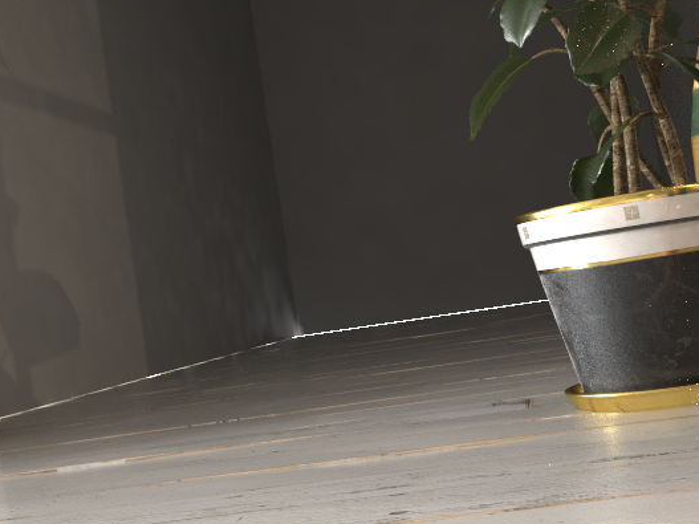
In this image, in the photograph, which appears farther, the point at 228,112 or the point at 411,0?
the point at 411,0

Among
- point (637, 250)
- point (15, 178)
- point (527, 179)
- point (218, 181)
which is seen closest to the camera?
point (637, 250)

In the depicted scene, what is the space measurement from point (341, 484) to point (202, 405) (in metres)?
1.66

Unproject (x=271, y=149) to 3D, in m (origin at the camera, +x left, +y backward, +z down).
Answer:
(0.56, -8.39, -0.81)

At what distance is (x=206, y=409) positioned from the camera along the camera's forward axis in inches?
111

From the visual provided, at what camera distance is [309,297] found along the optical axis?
837 centimetres

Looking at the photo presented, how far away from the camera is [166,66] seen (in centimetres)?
613

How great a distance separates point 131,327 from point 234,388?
1.65m

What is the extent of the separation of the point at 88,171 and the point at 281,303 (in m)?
3.29

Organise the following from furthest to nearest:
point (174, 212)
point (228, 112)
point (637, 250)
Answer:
point (228, 112) → point (174, 212) → point (637, 250)

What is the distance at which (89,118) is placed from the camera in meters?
4.91

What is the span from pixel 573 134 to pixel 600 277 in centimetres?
663

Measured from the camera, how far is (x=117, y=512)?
1.42 meters

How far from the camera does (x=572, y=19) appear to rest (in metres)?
8.08

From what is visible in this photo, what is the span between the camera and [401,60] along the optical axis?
8268 millimetres

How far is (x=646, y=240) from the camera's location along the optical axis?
5.19 ft

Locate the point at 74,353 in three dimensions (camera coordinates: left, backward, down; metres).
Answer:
(1.03, -4.39, 0.34)

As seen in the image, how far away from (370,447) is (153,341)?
3.74 metres

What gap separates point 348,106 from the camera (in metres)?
8.32

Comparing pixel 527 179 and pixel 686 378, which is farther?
pixel 527 179

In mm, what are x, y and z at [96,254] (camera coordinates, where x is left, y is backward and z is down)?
(1029, -4753, -33)

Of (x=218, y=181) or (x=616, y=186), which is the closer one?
(x=616, y=186)

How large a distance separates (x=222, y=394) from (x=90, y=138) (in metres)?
1.98
